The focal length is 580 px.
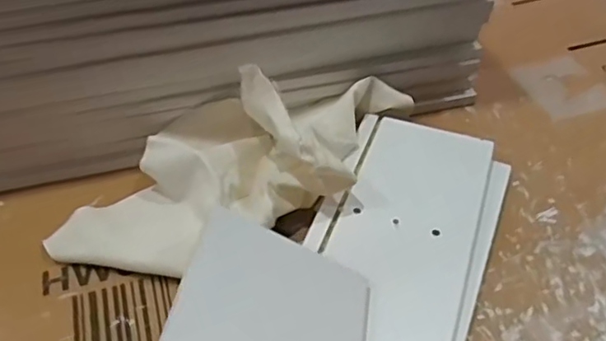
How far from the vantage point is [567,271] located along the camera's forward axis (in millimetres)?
455

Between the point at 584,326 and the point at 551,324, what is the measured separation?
2.3cm

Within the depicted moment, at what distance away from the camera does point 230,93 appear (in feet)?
1.740

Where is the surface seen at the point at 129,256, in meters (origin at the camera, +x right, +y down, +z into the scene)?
(-0.131, 0.065, 0.442)

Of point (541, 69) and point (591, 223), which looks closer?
point (591, 223)

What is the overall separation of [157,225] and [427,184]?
224 mm

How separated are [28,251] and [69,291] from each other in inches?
2.19

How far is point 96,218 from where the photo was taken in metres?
0.481

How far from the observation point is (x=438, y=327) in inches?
15.57

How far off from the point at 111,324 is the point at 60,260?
73 millimetres

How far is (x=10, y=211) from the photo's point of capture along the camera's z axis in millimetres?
497

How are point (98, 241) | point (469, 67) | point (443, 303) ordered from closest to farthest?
point (443, 303)
point (98, 241)
point (469, 67)

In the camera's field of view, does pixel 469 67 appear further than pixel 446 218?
Yes

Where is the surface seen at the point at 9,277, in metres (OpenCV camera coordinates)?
(-0.225, 0.082, 0.447)

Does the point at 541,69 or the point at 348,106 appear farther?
the point at 541,69

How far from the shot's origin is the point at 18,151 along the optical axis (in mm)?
508

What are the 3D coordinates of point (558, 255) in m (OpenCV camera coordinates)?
(0.204, 0.068, 0.465)

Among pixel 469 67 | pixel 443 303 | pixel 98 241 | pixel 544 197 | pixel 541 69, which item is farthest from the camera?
pixel 541 69

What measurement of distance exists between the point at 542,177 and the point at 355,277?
0.752 feet

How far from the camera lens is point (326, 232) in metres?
0.449

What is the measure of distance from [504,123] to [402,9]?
15.7 cm

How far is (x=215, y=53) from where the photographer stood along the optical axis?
20.24 inches

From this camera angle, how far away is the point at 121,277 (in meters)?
0.446
